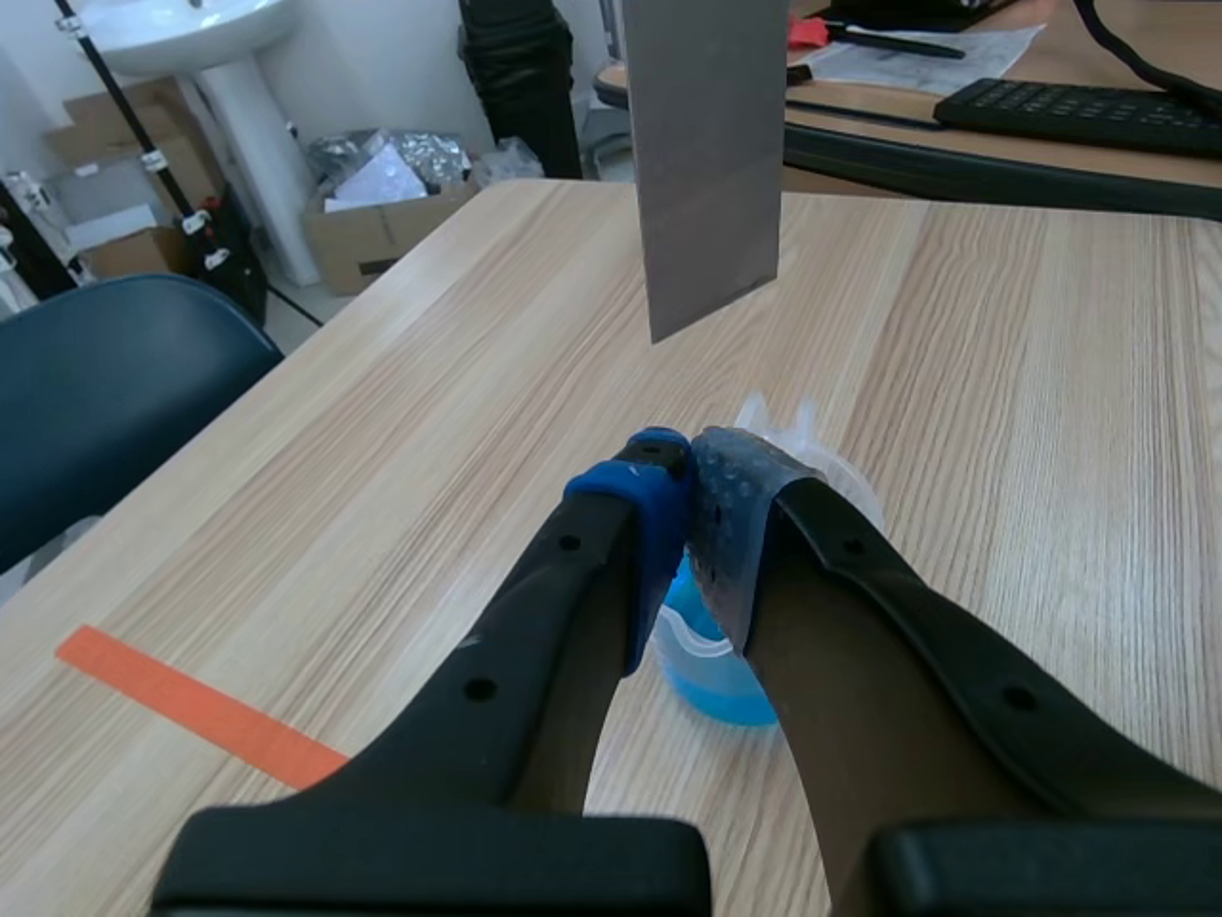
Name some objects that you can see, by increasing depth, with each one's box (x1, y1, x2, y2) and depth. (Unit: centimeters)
orange tape strip: [55, 627, 348, 789]; 31.8 cm
dark blue chair: [0, 275, 283, 573]; 51.4 cm
black keyboard: [934, 78, 1222, 159]; 53.9 cm
white paper sheet: [804, 25, 1043, 96]; 70.2 cm
black pen: [827, 23, 966, 59]; 81.6 cm
white pedestal sink: [80, 0, 319, 287]; 183.3 cm
white paper sheet: [65, 204, 158, 252]; 189.1 cm
cardboard box: [86, 227, 193, 279]; 190.7 cm
black tripod stand: [55, 0, 321, 327]; 194.8 cm
cardboard box: [63, 76, 225, 187]; 195.9 cm
white paper sheet: [325, 143, 428, 212]; 201.9 cm
cardboard box: [302, 181, 475, 296]; 204.7 cm

